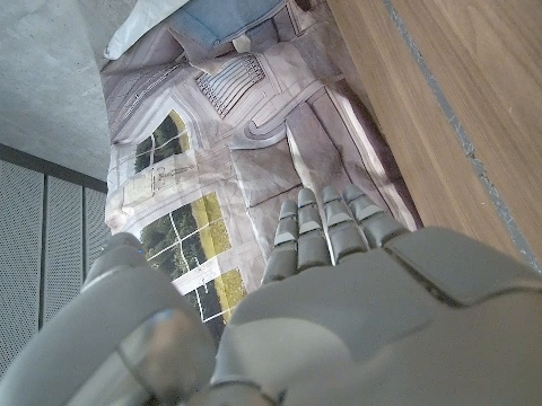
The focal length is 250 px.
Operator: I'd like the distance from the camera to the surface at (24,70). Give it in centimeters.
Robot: Around 101.6 centimetres.
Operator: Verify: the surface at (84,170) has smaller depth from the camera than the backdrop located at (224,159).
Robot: No.
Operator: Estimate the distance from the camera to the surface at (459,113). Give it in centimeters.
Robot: Around 27.9 centimetres.
